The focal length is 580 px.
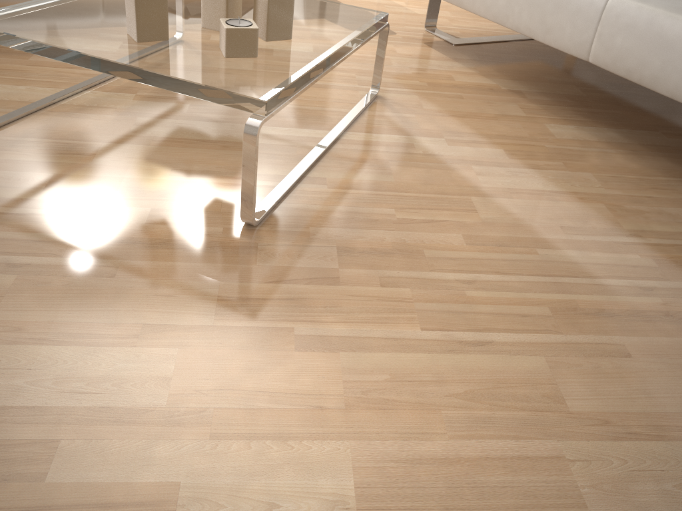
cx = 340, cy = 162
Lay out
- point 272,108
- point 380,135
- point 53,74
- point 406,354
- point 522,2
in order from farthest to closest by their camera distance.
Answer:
point 522,2 → point 53,74 → point 380,135 → point 272,108 → point 406,354

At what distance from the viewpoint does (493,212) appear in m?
1.23

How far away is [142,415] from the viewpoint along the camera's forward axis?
72 cm

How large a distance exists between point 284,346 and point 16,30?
82 centimetres

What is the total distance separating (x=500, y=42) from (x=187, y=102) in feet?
4.53

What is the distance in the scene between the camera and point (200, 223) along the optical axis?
1080mm

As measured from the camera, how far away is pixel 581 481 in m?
0.71

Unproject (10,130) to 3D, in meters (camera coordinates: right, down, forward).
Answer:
(-0.74, -0.07, 1.30)

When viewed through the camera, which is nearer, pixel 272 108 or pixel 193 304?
pixel 193 304

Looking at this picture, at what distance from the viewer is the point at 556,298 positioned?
1006mm

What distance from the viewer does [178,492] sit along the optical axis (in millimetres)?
644

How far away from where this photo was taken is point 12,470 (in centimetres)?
65

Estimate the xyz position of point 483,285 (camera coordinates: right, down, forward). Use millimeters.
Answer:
(249, 214, 1015)

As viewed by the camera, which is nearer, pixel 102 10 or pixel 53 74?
pixel 102 10

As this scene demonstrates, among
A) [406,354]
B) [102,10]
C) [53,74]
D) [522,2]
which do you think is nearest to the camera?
[406,354]

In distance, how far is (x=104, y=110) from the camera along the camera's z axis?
1442 mm

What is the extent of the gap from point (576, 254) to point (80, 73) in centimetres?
135

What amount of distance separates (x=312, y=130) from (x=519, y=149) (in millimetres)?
540

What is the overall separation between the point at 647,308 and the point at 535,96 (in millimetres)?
984

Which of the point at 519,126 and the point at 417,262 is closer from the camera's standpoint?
the point at 417,262

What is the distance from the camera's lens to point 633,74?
149 cm

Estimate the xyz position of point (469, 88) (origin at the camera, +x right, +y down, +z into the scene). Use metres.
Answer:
(0.41, -0.23, 1.86)

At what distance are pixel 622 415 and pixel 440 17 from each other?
2.08m
